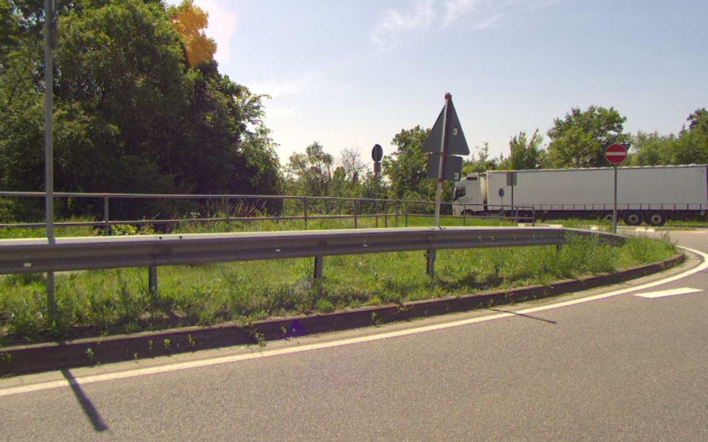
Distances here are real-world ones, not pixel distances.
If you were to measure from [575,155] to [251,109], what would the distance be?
3349 centimetres

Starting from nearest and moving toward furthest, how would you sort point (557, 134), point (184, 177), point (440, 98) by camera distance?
point (440, 98), point (184, 177), point (557, 134)

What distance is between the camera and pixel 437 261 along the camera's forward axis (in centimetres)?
914

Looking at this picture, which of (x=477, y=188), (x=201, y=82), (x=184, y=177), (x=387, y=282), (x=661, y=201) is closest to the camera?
(x=387, y=282)

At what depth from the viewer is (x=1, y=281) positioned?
6335 millimetres

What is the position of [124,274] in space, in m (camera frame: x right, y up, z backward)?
(-2.94, -0.67, -7.27)

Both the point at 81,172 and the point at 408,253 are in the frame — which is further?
the point at 81,172

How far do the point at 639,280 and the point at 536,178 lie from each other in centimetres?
3616

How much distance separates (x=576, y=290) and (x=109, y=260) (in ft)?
21.8

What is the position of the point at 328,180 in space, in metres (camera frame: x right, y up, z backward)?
(-3.59, 5.20, -78.98)

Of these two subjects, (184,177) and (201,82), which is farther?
(201,82)

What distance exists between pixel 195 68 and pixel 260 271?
19031mm

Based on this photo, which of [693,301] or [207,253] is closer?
[207,253]

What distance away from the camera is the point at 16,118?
16519 millimetres

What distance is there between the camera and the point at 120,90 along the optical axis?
19386mm

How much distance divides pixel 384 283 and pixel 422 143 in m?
2.19

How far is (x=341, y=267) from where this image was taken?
327 inches

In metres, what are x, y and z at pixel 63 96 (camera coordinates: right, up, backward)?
(-10.90, 4.47, -20.64)

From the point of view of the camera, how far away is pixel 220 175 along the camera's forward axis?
27100 mm

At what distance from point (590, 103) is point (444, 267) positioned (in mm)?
55292

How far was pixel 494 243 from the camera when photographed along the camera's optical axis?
33.3 ft

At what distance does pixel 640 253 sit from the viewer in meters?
12.2

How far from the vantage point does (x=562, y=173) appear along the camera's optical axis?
4437 cm
